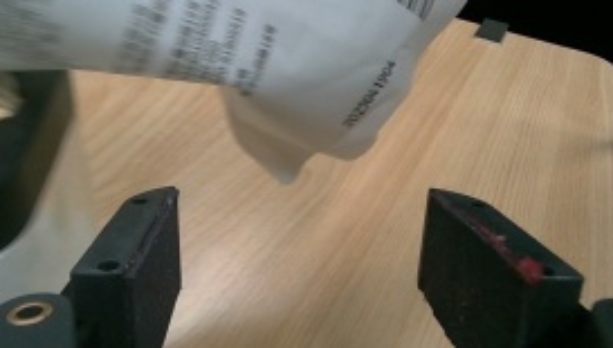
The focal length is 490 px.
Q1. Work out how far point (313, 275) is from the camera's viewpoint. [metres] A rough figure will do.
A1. 0.18 m

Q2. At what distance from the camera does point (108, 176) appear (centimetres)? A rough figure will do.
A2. 21 cm

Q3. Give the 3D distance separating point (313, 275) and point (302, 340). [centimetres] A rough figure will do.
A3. 3 cm

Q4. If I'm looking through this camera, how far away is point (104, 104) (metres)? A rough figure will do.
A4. 0.25 m

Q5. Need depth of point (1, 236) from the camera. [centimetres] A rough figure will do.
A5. 8 cm

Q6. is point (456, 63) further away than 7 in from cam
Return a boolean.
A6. true

